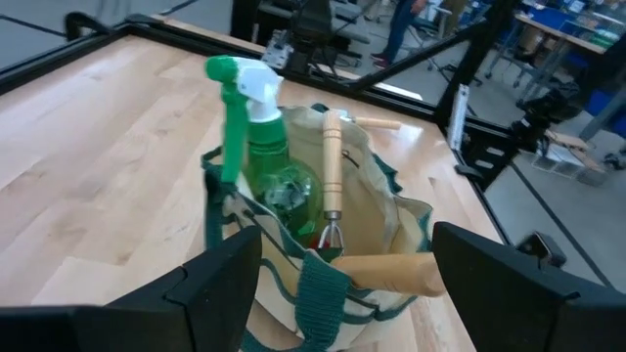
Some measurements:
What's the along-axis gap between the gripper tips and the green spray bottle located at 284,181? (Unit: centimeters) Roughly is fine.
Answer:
Roughly 14 cm ahead of the tips.
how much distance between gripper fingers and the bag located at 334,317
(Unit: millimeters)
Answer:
Estimated at 52 mm.
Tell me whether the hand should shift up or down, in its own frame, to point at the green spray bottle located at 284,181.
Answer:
It's down in the gripper's frame.
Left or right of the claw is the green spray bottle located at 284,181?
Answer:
Going by the photo, left.
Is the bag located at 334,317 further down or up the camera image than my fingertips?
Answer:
In the camera image, the bag located at 334,317 appears further down.
